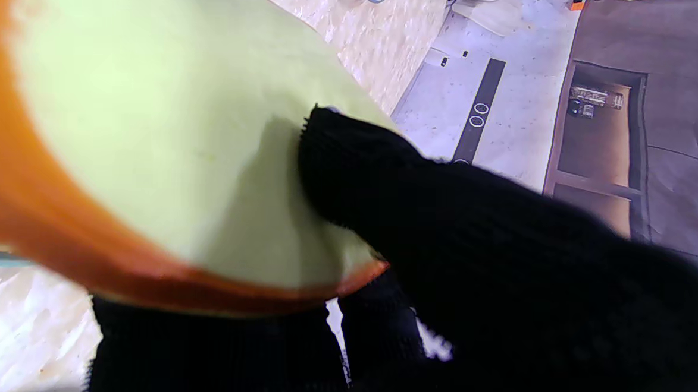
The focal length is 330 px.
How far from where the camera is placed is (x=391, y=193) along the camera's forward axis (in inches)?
2.78

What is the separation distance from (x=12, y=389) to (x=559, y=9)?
1.09 meters

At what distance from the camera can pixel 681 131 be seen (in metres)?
0.62

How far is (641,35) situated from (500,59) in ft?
0.95

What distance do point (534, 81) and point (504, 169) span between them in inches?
9.85

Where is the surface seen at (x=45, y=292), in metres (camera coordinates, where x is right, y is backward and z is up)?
(-0.156, -0.156, -0.050)

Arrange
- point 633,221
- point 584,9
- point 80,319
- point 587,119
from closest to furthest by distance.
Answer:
point 80,319
point 633,221
point 587,119
point 584,9

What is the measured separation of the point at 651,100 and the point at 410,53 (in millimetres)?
485

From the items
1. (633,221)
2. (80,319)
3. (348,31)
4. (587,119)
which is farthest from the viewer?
(587,119)

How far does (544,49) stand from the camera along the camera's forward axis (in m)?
0.77

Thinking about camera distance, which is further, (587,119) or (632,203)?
(587,119)

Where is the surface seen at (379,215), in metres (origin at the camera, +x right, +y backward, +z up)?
(0.006, -0.071, -0.004)

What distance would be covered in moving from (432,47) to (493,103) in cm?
21.4

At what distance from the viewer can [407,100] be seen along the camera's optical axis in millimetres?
727

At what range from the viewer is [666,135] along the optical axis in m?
0.62

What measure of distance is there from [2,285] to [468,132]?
69.8 centimetres

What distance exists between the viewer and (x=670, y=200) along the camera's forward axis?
56.2cm

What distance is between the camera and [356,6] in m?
0.35

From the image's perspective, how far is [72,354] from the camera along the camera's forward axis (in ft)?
0.60

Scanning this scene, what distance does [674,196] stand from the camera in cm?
56.5

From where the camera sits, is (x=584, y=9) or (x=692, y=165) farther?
(x=584, y=9)

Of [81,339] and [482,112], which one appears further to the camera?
[482,112]

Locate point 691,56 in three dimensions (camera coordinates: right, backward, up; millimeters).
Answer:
(699, -695, 285)
